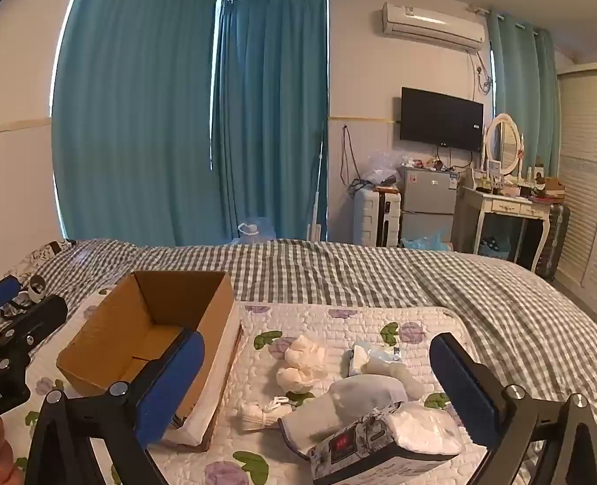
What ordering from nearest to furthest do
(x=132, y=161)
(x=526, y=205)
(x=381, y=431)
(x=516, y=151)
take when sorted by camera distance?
1. (x=381, y=431)
2. (x=132, y=161)
3. (x=526, y=205)
4. (x=516, y=151)

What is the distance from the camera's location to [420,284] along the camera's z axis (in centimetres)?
52.8

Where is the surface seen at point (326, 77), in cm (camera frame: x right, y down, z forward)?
(19.8, -133.0, 187.8)

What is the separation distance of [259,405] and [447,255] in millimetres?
583

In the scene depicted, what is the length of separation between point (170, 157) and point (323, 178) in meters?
1.189

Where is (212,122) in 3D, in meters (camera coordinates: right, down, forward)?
(-0.719, -0.990, 2.015)

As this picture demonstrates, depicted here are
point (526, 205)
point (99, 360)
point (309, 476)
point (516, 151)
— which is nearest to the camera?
point (309, 476)

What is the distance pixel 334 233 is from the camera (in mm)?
2252

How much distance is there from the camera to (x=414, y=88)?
1.745 m

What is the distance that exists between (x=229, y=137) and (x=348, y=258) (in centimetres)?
188.4

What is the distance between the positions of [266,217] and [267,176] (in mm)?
342

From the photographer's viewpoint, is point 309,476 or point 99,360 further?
point 99,360

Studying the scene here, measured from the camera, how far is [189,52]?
4.704 ft

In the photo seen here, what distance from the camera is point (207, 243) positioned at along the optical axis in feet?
6.721

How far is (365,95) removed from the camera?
6.077ft

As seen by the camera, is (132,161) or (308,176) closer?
(132,161)

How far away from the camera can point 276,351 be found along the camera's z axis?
368 mm

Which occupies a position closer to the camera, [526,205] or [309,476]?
[309,476]

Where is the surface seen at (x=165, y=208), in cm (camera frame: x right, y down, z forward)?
(-80.4, -20.7, 149.5)

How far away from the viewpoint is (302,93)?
1955mm

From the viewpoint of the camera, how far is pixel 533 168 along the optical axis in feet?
5.414

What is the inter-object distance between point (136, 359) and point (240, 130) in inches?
82.13

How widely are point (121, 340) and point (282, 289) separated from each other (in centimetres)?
30.6
